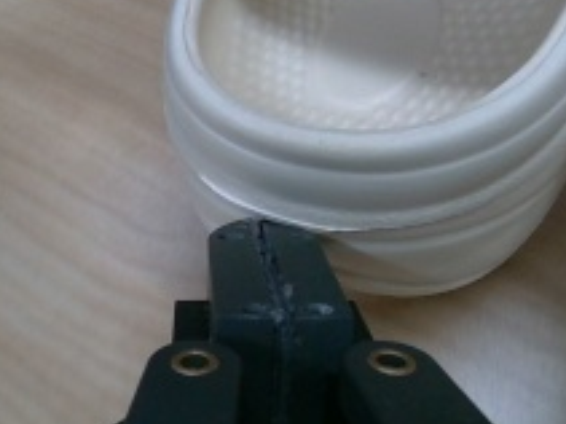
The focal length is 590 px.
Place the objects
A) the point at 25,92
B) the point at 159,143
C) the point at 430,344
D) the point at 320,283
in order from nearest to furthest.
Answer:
the point at 320,283, the point at 430,344, the point at 159,143, the point at 25,92

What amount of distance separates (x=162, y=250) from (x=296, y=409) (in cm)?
8.8

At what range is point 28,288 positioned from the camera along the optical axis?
0.157 metres

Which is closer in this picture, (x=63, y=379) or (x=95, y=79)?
(x=63, y=379)

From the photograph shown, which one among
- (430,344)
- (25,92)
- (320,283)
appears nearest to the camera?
(320,283)

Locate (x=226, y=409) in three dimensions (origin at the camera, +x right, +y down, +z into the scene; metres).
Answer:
(-0.006, 0.021, 0.062)

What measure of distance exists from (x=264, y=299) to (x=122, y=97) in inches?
5.11

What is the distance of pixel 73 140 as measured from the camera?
0.183 meters

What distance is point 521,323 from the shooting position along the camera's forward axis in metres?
0.136

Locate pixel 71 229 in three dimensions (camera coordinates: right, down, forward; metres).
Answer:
(-0.062, 0.005, 0.166)

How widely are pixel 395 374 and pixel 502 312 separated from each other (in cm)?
7.5

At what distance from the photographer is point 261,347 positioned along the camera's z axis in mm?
78

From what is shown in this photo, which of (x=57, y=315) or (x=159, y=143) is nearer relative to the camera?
(x=57, y=315)

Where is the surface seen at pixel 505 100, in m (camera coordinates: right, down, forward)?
(0.033, -0.017, 0.093)

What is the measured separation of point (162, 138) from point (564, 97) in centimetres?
11.5

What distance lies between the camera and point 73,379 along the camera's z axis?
0.141m

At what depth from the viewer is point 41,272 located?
6.27 inches

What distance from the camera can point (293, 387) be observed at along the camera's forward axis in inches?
3.07

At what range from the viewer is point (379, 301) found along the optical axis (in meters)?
0.130

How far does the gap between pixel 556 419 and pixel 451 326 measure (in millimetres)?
27

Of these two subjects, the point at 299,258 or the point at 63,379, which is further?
the point at 63,379

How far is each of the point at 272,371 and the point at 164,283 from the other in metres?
0.080

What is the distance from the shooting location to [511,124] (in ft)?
0.308
